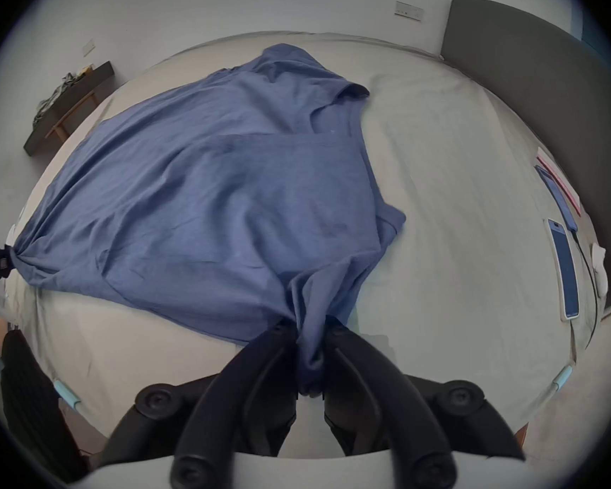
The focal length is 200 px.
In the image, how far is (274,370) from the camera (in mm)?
69

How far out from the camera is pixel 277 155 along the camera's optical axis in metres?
0.170

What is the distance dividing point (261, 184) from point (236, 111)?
0.141 metres

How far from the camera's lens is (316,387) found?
8.9 cm

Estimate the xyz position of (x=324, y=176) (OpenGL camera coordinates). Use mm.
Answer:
(15, 56, -160)

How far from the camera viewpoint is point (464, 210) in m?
0.155

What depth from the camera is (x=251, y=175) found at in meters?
0.163

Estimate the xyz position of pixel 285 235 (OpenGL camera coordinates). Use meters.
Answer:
(-0.014, 0.007, -0.140)

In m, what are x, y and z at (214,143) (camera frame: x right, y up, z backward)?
(-0.094, 0.102, -0.174)

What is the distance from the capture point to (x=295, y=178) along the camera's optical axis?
16.1 centimetres

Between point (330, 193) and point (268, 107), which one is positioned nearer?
point (330, 193)

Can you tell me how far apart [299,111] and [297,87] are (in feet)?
0.299

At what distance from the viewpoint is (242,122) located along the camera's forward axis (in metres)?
0.198

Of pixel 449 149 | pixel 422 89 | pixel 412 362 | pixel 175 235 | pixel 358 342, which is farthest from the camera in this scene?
pixel 422 89

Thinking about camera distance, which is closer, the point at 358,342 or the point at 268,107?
the point at 358,342

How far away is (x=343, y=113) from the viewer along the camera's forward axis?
210mm

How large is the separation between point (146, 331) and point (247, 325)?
0.299 ft

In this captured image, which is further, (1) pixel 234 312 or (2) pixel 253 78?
(2) pixel 253 78

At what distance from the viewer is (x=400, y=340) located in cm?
11.3

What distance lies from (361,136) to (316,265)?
0.505ft

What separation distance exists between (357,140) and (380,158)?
0.109 feet

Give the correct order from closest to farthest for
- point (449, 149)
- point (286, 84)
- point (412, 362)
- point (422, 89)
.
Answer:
point (412, 362) → point (449, 149) → point (286, 84) → point (422, 89)

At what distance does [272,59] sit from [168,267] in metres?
0.390
